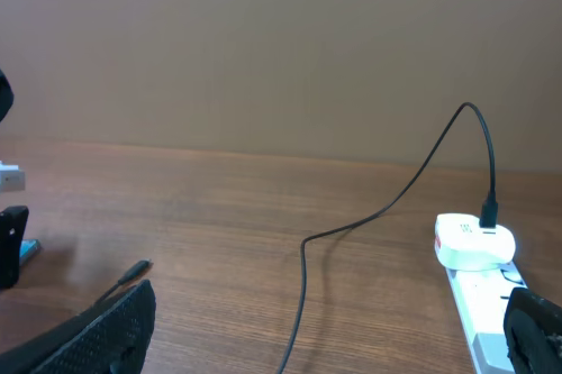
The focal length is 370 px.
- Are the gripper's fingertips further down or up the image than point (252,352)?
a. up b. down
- a
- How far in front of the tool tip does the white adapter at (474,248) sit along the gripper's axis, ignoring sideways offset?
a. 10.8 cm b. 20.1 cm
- b
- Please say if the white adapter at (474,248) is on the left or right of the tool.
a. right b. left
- a
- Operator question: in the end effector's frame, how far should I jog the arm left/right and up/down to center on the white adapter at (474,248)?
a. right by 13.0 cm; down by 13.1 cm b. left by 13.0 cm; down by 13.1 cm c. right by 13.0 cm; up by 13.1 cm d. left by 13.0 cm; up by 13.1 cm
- a
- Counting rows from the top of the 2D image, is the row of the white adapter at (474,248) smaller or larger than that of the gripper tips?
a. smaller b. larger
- a
